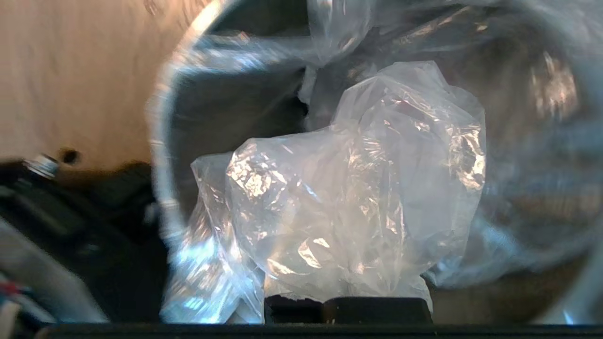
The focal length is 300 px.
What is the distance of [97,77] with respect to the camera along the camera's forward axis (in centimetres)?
58.5

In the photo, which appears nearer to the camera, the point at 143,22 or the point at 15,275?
the point at 15,275

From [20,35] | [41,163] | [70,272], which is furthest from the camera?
[20,35]

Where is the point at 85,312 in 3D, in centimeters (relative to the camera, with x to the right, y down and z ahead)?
(-26.3, 17.1, 36.7)

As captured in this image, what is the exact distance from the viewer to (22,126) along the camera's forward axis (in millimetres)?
719

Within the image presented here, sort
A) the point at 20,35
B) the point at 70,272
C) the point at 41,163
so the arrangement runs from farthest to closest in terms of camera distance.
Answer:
1. the point at 20,35
2. the point at 41,163
3. the point at 70,272

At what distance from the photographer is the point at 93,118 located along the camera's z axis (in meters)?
0.624

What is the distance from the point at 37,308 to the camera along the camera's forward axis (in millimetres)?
412

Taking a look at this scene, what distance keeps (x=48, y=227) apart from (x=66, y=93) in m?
0.383

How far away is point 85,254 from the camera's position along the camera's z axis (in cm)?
37.8

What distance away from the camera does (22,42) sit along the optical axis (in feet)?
2.063

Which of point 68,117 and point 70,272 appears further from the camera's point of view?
point 68,117

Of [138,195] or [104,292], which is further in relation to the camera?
[138,195]

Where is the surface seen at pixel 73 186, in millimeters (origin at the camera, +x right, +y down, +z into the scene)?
(-348, 22, 460)

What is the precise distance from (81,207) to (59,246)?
69mm

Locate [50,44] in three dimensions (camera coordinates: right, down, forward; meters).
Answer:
(-0.503, -0.255, 0.601)

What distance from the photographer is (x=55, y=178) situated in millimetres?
444

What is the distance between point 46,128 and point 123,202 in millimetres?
389

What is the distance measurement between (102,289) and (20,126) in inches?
24.12

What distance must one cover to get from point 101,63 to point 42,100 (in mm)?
221

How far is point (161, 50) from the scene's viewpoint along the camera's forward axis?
512mm

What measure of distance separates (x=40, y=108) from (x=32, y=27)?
0.169 metres

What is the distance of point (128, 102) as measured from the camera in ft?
1.892
